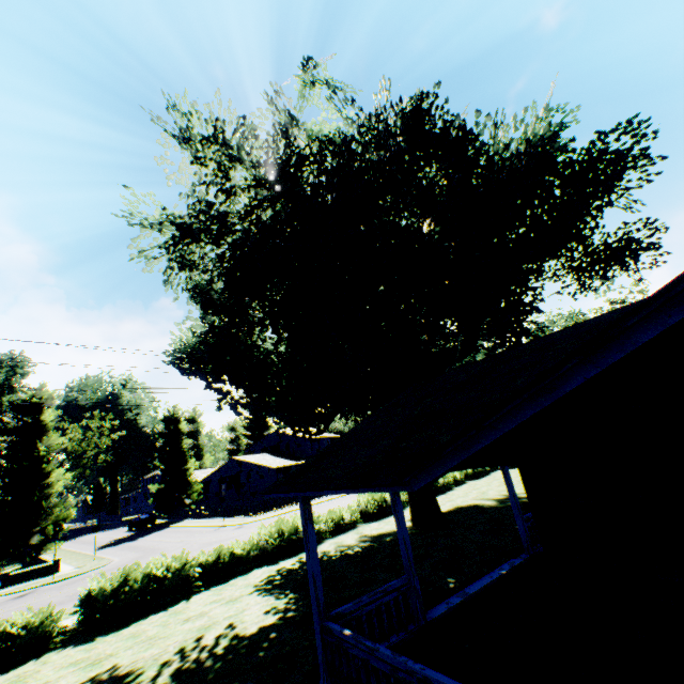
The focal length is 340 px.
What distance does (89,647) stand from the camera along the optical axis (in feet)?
33.8

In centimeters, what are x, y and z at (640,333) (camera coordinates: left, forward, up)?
(-210, 241, 6)

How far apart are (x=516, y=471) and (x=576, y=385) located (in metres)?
33.9

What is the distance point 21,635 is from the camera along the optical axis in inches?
411

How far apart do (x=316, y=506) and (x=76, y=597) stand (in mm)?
20576

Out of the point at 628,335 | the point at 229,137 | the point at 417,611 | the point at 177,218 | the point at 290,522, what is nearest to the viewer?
the point at 628,335

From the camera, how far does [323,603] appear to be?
6.59 m

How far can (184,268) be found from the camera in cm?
1603

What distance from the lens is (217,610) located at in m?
11.3

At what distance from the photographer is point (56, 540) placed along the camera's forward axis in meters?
21.6

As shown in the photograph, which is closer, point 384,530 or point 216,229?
point 216,229

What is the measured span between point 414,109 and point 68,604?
27.8 m

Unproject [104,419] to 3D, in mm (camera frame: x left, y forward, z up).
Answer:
(49758, 71562, -16213)

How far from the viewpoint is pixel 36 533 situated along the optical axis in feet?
97.1

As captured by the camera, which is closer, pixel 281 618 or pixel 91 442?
pixel 281 618

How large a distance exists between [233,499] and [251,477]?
411 cm

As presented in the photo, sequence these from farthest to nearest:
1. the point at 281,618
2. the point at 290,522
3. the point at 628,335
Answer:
1. the point at 290,522
2. the point at 281,618
3. the point at 628,335

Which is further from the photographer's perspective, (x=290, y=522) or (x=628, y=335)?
(x=290, y=522)

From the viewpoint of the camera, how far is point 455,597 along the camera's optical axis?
8.62m

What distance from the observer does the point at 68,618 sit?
42.8ft

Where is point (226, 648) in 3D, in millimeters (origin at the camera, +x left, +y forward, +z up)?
(2940, 8672, -7764)

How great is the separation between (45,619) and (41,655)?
105 cm

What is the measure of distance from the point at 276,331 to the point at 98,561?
933 inches
